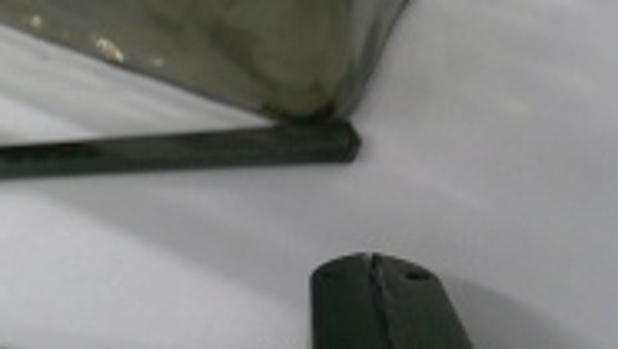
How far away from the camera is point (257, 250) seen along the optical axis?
121 mm

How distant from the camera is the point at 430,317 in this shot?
0.275 ft

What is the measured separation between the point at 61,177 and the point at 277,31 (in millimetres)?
50

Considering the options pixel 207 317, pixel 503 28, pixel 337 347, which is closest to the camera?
pixel 337 347

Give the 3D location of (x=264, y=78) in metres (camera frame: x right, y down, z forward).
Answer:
(-0.007, -0.016, 0.122)

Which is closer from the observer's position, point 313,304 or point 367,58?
point 313,304

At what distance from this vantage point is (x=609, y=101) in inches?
5.20

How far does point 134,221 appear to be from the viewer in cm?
12.6

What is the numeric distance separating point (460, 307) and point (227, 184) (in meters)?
0.04

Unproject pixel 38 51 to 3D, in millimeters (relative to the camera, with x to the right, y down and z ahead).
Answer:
(-54, -24, 145)

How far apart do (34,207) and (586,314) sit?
0.313 ft

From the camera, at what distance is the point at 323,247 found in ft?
0.40

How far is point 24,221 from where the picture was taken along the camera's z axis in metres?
0.13

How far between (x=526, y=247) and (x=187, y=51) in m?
0.07

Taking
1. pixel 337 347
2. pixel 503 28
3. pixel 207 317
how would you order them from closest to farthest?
pixel 337 347, pixel 207 317, pixel 503 28

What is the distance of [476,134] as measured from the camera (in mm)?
130

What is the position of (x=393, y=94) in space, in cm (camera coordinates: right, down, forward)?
(1.6, -1.4, 13.6)

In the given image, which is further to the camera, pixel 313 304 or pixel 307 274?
pixel 307 274

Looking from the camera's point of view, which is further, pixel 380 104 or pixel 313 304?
pixel 380 104

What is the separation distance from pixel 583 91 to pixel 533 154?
0.054 ft

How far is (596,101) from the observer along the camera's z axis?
13.2 cm

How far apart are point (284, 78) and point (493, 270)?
1.82 inches

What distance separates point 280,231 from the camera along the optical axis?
123 millimetres
